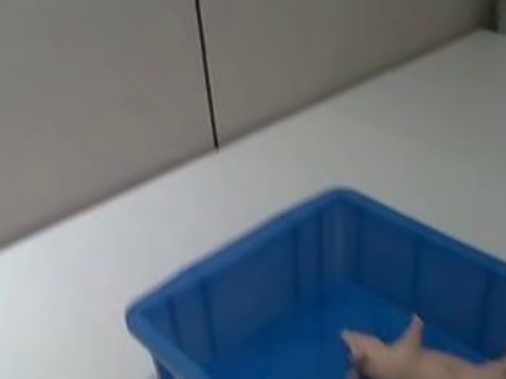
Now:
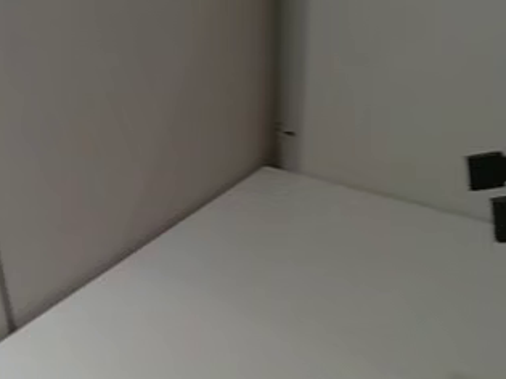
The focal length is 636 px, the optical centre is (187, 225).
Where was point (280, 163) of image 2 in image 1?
[498, 26]
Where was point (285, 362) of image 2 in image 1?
[458, 186]
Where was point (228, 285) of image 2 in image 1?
[418, 125]
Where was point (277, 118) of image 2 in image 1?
out of view
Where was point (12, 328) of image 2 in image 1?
[215, 144]
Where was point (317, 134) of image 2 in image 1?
out of view
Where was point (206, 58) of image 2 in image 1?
out of view
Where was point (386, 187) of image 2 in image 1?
out of view
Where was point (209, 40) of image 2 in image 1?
out of view
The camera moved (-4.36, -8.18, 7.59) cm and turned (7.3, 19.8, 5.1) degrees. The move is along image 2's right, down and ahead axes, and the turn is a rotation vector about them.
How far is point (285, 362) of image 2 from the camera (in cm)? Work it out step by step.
In image 1: (458, 186)
Lens distortion: small
With the camera's turn undone = (458, 186) rotated by (-7.3, -19.8, -5.1) degrees = (223, 255)
Parallax in y = 255 - 362 = -107 px
Pixels from centre = 255 - 225 = 30 px
Depth = (focal length * move down - pixels from centre * move ahead) / parallax = (636 * (-8.18) - 30 * 7.59) / (-107) = (-5202.48 - 227.7) / (-107) = -5430.18 / (-107) = 50.7 cm
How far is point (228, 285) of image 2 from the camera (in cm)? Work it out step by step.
In image 1: (418, 125)
Lens distortion: small
With the camera's turn undone = (418, 125) rotated by (-7.3, -19.8, -5.1) degrees = (182, 202)
Parallax in y = 202 - 285 = -83 px
Pixels from centre = 202 - 225 = -23 px
Depth = (focal length * move down - pixels from centre * move ahead) / parallax = (636 * (-8.18) - (-23) * 7.59) / (-83) = (-5202.48 - (-174.57)) / (-83) = -5027.91 / (-83) = 60.6 cm
